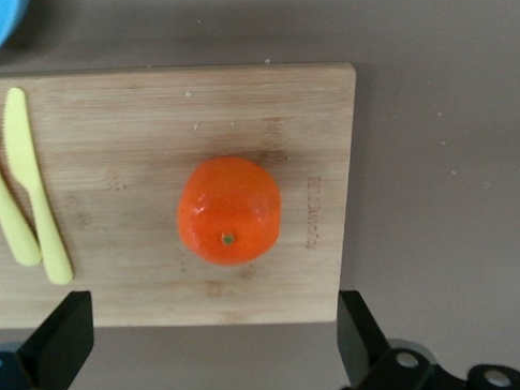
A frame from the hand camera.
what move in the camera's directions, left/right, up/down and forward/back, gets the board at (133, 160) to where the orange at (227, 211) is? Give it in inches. right by 2.8, then down by 1.2, then back by 1.9
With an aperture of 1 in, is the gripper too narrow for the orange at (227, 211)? yes
